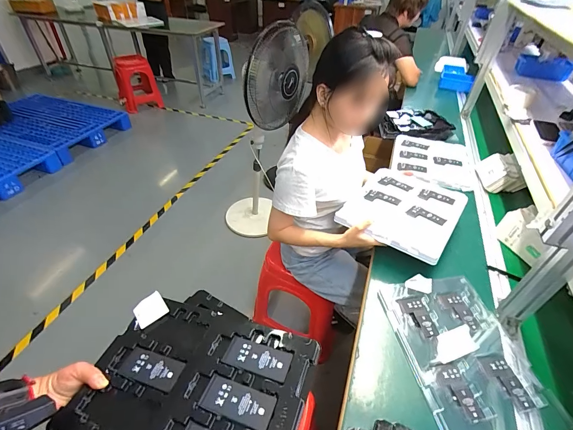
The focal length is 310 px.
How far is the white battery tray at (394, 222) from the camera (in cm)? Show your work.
Edge pixels: (336, 211), (440, 258)
Actual span ≈ 32.8 cm
Span in the image = √((440 - 336)² + (258 - 211)²) = 114 px
Distance = focal length · actual span / span in the image = 310 · 32.8 / 114 = 89.2 cm
